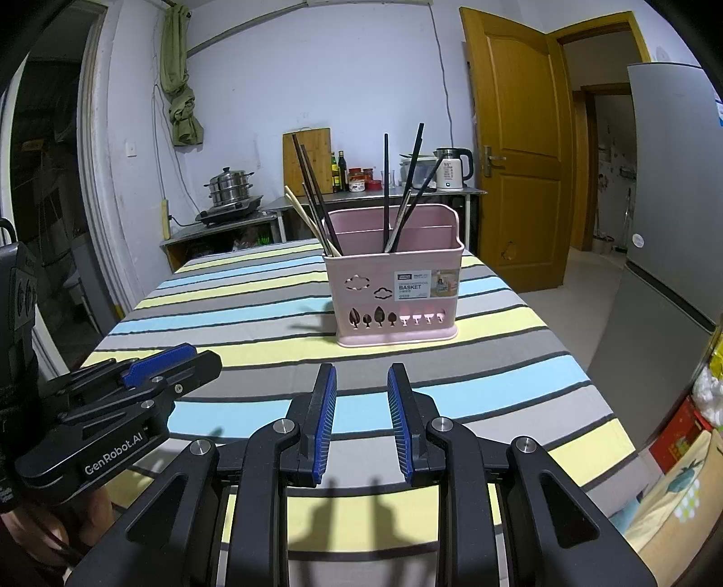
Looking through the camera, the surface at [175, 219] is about 1.41 m away.
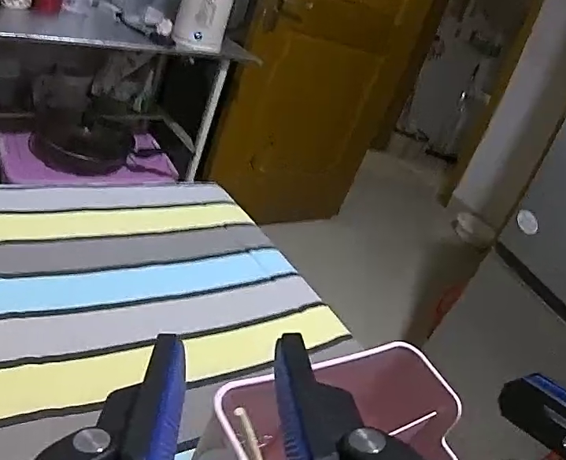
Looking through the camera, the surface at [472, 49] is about 3.64 m away.
